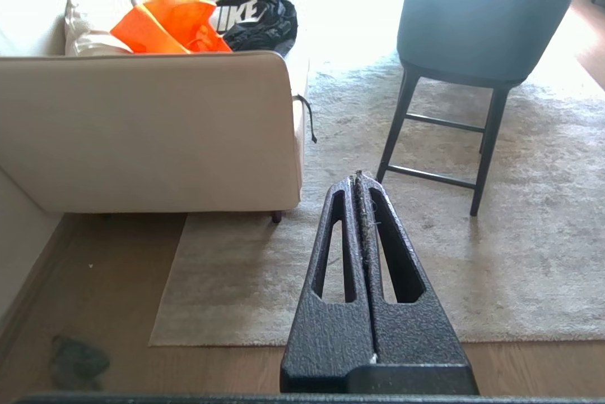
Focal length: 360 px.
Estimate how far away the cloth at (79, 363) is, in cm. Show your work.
True span ≈ 17.0 cm
Endpoints: (51, 361), (109, 366)
Apparent span = sqrt((109 - 51)^2 + (366 - 361)^2) = 58 px
Distance = focal length * true span / apparent span = 360 * 17.0 / 58 = 105.5 cm
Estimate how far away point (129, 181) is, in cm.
105.2
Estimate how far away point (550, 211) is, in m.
1.329
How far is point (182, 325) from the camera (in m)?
1.070
